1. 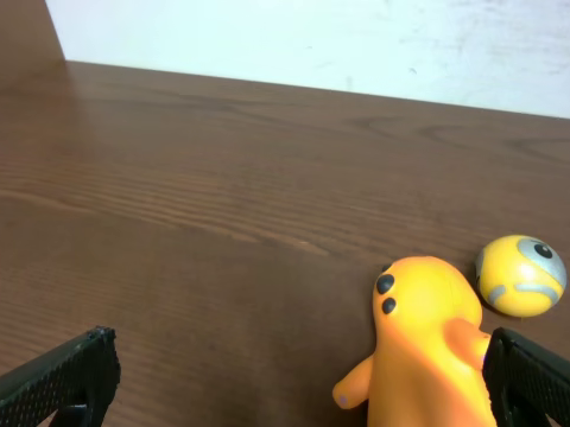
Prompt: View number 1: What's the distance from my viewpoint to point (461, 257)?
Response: 32.6 cm.

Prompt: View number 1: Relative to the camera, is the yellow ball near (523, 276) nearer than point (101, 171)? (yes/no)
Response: Yes.

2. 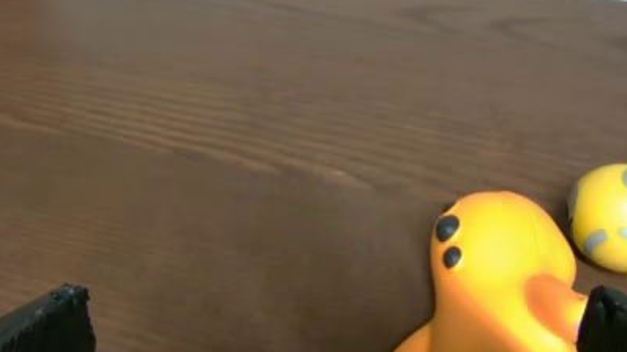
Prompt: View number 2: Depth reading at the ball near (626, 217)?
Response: 25.1 cm.

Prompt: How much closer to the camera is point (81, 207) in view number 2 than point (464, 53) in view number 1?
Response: 20.3 cm.

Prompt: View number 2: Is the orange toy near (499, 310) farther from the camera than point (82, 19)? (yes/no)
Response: No.

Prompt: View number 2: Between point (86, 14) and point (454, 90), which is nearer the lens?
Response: Point (454, 90).

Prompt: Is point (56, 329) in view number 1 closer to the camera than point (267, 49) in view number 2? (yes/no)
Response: Yes.

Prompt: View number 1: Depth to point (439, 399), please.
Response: 17.6 cm.

